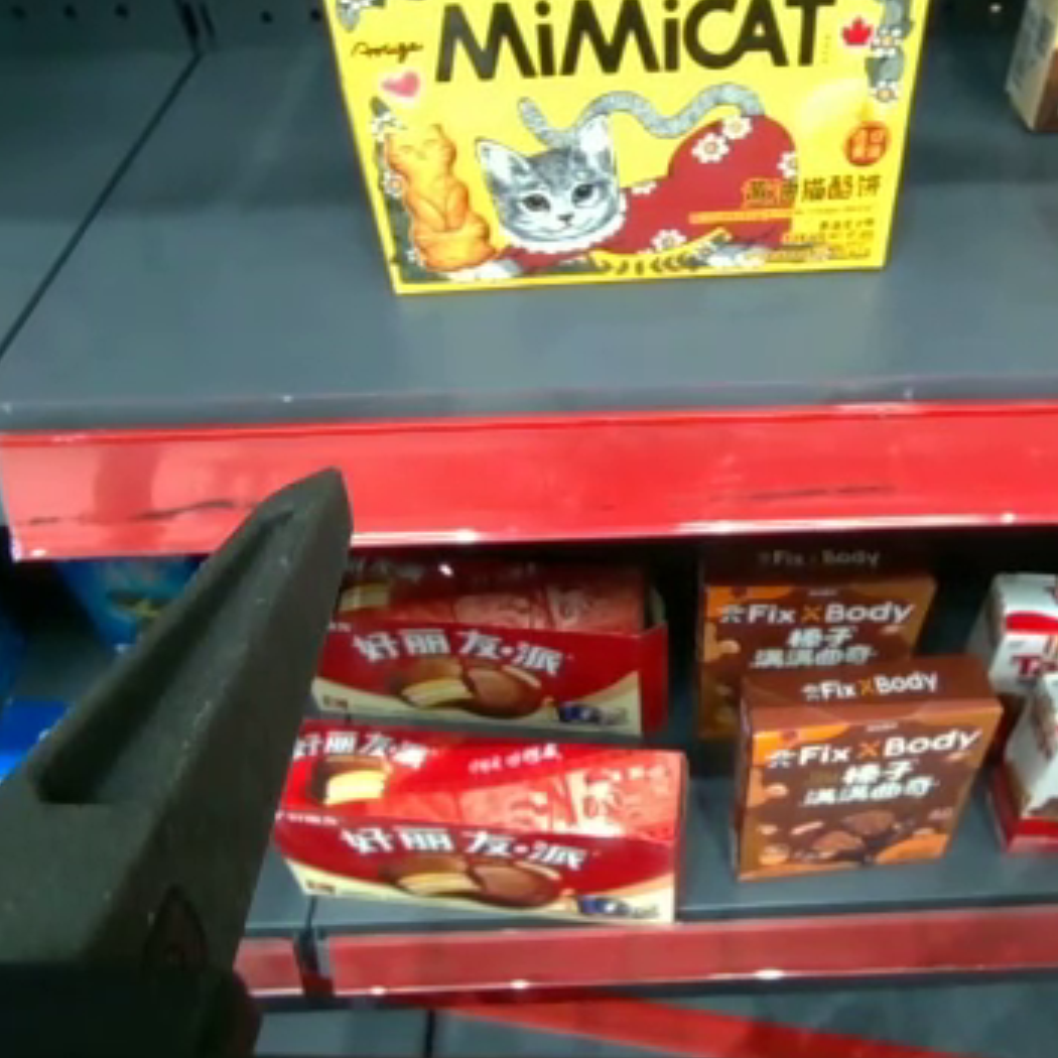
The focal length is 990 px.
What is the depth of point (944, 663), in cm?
66.7
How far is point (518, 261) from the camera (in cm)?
35.2
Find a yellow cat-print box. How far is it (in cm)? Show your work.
Pixel: (621, 131)
Edges: (355, 145), (905, 145)
Size in pixels = 905 - 355 = 550 px
True size ≈ 18.6 cm
Depth = focal length × true size / size in pixels = 990 × 18.6 / 550 = 33.5 cm
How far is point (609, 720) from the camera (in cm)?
68.4
